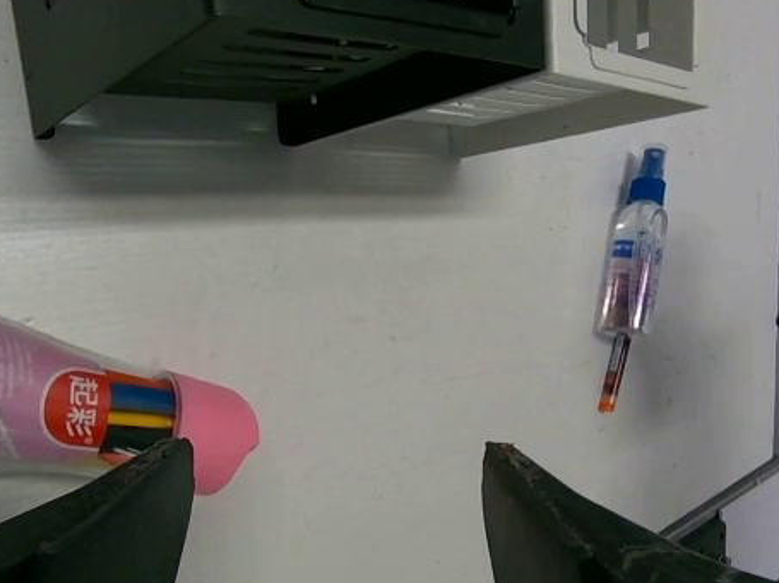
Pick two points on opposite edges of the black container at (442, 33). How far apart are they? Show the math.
Physical size ~ 16.3 cm
Edges: (21, 54), (543, 54)
Size in pixels = 543 - 21 = 522 px
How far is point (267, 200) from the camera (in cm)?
28.6
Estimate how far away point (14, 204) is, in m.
0.223
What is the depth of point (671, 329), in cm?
52.8
